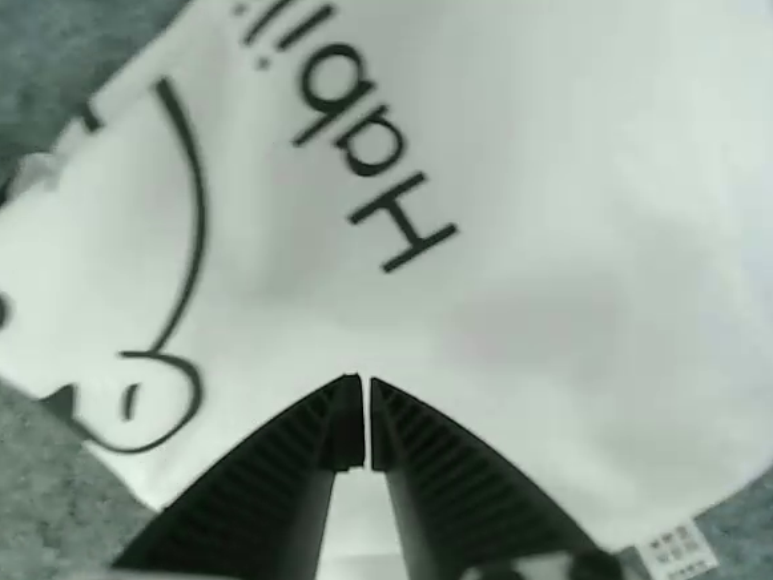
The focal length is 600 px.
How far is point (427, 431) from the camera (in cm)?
11.2
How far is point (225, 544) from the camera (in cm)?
8.5
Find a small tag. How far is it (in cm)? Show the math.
Location: (679, 551)
Edges: (646, 570), (707, 541)
Size in the image = √((707 − 646)² + (570 − 541)²) = 68 px
Real size ≈ 1.9 cm
Distance from the camera = focal length × real size ÷ size in the image = 600 × 1.9 ÷ 68 = 16.8 cm
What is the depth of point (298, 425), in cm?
11.5
